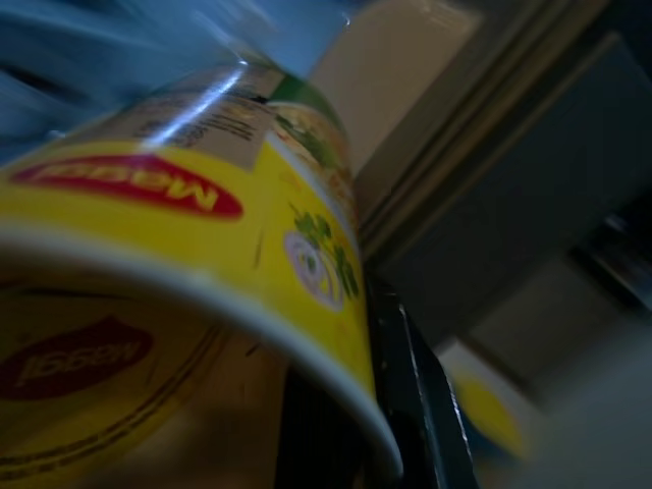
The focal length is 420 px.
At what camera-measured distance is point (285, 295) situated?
62mm

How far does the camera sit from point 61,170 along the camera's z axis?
64mm

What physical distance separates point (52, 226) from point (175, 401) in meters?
0.074

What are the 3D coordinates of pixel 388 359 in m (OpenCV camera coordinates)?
(0.010, 0.019, 0.067)

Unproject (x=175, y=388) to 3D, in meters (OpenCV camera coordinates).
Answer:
(-0.041, 0.040, 0.111)

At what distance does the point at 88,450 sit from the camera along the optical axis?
0.318ft

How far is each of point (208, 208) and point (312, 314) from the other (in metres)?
0.023

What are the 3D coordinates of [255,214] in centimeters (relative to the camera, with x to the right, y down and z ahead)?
(-1.2, -0.4, 7.0)

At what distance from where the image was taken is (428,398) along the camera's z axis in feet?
0.213

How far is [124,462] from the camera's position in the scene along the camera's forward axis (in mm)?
101

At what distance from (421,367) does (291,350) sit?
2.4 centimetres

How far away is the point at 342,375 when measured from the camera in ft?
0.196

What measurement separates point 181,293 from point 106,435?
0.073m

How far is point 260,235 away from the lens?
67mm

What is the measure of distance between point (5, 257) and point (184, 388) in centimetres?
7.3

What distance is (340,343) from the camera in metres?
0.064

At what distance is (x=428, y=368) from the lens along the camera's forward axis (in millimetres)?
68

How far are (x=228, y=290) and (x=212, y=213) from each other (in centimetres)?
1.6
